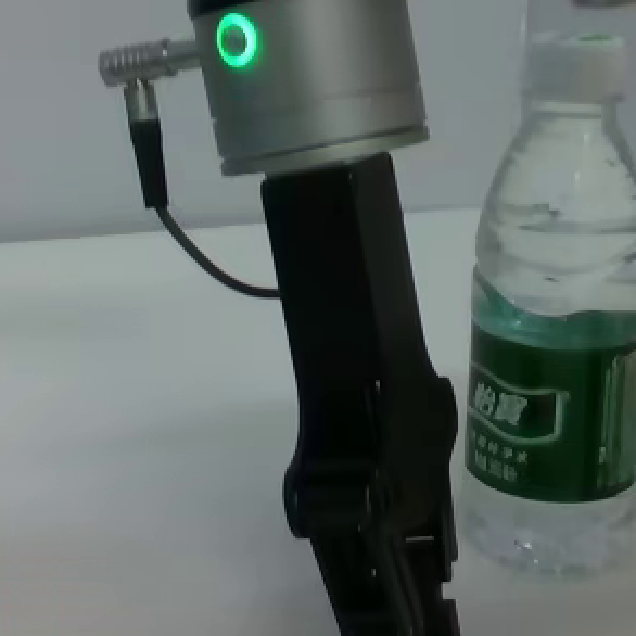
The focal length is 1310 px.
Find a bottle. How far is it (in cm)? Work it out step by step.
Pixel: (563, 270)
Edges: (542, 572), (580, 37)
Size in the image = √((580 - 542)² + (572 - 37)²) = 536 px
Actual size ≈ 17.7 cm
Depth = focal length × actual size / size in the image = 1310 × 17.7 / 536 = 43.3 cm
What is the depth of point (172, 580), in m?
0.429
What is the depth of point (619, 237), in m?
0.417
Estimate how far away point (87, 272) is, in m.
0.762
